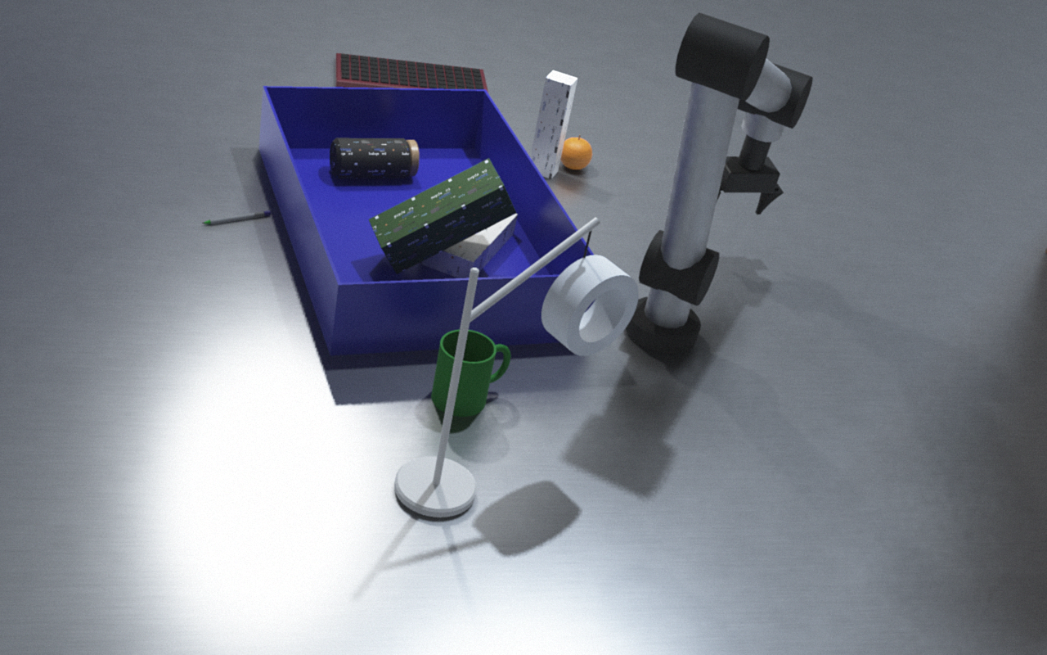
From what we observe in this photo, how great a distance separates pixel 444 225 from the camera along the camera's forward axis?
2.001m

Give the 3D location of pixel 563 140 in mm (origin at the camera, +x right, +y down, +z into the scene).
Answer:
(72, -337, 2378)

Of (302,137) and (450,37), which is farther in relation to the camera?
(450,37)

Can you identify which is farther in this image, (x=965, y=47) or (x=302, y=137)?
(x=965, y=47)

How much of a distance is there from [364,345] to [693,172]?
517mm

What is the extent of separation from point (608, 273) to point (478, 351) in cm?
30.1

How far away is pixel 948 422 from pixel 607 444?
1.830 feet

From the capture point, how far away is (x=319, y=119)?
229.9 cm

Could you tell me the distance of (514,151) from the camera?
224.1 centimetres

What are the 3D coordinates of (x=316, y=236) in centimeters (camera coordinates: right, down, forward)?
(-29.7, -13.1, 189.5)

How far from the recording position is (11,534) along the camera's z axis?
4.856ft

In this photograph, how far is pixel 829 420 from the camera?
1.933 metres

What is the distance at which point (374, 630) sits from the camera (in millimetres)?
1458

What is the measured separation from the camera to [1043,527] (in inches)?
71.43

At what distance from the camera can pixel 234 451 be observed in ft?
5.431

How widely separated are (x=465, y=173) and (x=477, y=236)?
12.2cm

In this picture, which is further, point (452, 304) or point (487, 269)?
point (487, 269)

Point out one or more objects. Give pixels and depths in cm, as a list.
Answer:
- mug (470, 372): 174.8 cm
- jar (374, 158): 223.1 cm
